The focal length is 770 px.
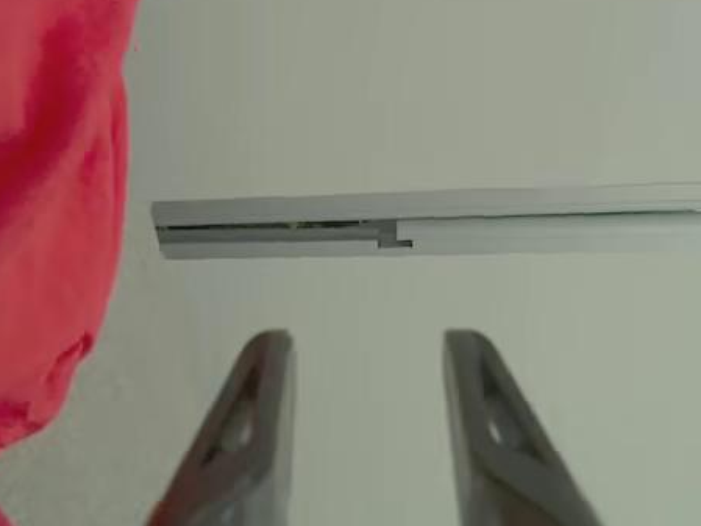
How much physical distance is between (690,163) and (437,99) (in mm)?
254

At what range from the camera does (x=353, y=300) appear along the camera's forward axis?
822 millimetres

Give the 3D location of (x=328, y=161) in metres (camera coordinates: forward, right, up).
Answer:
(0.748, -0.019, 0.097)

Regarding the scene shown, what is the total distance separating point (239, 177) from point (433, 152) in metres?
0.191

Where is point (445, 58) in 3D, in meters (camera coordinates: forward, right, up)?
(0.693, 0.087, 0.183)

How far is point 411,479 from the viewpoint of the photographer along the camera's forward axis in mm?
943

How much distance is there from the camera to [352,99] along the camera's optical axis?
71.5 centimetres

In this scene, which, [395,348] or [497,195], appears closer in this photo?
[497,195]

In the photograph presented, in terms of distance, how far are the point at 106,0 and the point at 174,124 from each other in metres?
0.621

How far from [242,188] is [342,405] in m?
0.288

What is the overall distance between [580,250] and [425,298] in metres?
0.168

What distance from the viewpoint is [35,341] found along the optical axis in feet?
0.502

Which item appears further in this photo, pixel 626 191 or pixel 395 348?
pixel 395 348

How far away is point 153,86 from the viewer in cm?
72.0

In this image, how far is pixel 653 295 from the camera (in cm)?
79.9

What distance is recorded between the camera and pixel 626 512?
3.102 feet

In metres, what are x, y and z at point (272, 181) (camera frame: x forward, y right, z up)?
(0.762, -0.075, 0.079)

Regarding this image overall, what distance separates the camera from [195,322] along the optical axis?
2.759 feet

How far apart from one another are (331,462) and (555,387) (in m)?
0.286

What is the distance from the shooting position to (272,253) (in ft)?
2.629
